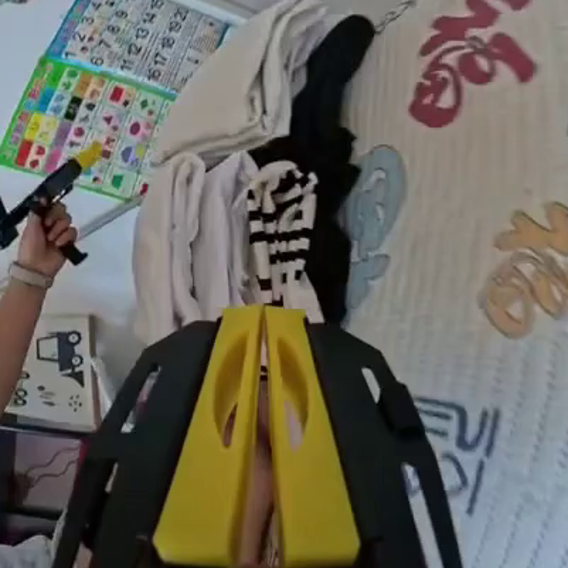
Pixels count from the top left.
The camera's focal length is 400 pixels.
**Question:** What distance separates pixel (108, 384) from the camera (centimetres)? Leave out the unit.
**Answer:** 130.2

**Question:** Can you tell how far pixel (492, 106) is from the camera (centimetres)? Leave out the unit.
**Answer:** 21.8

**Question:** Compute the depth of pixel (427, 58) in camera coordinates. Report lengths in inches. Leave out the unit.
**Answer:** 11.2

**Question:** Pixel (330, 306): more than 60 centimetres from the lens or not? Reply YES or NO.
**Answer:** NO.

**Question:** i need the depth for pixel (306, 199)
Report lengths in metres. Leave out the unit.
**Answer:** 0.314

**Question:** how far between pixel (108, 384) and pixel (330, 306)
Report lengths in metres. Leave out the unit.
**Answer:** 1.235

